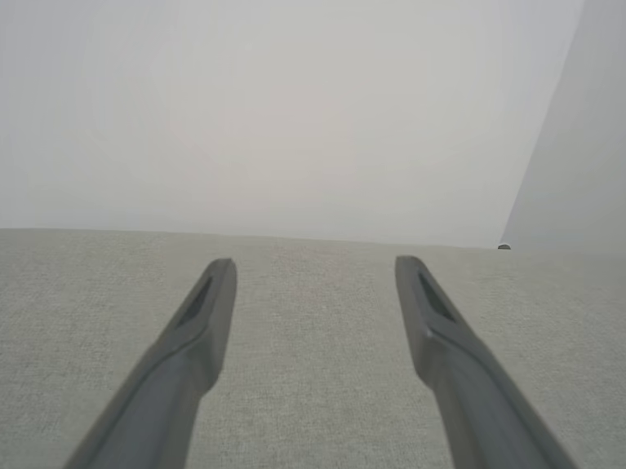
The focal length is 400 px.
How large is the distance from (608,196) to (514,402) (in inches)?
40.16

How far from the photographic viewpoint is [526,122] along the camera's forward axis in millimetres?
709

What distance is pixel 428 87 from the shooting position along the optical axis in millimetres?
657

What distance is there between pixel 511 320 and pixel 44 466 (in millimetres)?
376

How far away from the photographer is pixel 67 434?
241mm

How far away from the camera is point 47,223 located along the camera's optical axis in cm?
68.0

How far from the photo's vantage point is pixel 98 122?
61.6cm

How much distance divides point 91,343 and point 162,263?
0.127m

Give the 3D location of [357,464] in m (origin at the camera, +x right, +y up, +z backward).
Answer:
(0.026, -0.135, -0.245)

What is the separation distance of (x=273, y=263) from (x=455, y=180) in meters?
0.456

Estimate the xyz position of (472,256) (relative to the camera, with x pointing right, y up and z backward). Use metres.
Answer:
(0.207, -0.029, -0.522)

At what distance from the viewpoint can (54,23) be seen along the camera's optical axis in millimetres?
544

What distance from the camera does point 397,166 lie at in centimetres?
71.7

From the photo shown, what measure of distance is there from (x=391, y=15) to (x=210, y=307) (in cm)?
63.8

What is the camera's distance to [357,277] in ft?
1.411

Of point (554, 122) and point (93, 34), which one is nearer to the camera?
point (93, 34)

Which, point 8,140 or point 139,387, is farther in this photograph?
point 8,140

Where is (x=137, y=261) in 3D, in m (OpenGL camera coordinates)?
(-0.181, -0.028, -0.420)

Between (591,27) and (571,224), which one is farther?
(571,224)

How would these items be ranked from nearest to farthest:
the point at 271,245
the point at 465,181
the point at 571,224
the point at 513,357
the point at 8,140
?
the point at 513,357 < the point at 271,245 < the point at 8,140 < the point at 465,181 < the point at 571,224

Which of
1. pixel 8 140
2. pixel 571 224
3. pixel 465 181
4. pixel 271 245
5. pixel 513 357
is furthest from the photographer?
pixel 571 224

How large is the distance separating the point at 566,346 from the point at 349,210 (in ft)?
1.441

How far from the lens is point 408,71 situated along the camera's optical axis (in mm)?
640
